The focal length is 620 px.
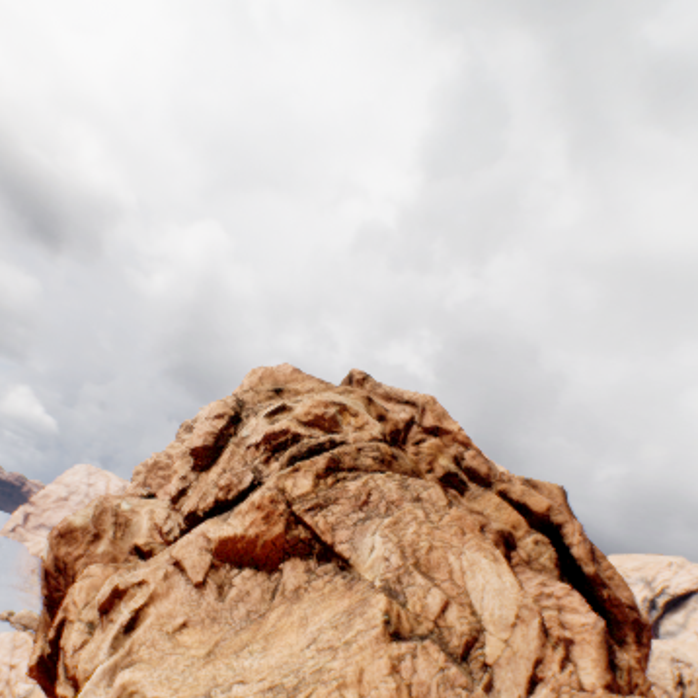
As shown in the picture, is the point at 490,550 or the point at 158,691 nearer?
the point at 158,691

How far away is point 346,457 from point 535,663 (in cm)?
1279

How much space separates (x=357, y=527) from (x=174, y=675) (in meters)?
10.5

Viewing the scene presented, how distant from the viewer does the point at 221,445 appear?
32.2 meters

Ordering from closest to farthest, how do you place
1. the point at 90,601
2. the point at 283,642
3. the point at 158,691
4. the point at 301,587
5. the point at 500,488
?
the point at 158,691
the point at 283,642
the point at 301,587
the point at 90,601
the point at 500,488

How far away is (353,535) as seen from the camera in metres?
28.4

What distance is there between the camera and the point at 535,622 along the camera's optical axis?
2884cm

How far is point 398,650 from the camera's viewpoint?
2403 cm

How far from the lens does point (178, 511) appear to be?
3196cm

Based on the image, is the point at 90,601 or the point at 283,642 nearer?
the point at 283,642

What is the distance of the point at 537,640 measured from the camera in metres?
28.4

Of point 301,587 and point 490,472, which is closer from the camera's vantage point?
point 301,587

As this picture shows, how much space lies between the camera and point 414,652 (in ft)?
79.4

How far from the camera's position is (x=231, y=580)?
27055mm

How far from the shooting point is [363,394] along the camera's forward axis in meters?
37.3

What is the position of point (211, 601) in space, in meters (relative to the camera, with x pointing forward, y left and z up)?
(26.09, 6.16, -11.59)

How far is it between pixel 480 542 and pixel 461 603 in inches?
154

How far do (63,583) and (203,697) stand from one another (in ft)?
81.4

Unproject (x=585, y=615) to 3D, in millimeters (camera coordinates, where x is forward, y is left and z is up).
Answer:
(31907, -12024, -14067)

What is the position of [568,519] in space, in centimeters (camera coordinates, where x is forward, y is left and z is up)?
(3831, -1307, -1086)

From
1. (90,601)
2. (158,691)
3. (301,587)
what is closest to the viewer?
(158,691)

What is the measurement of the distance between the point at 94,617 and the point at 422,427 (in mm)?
21083

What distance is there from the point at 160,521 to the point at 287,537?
8626 mm
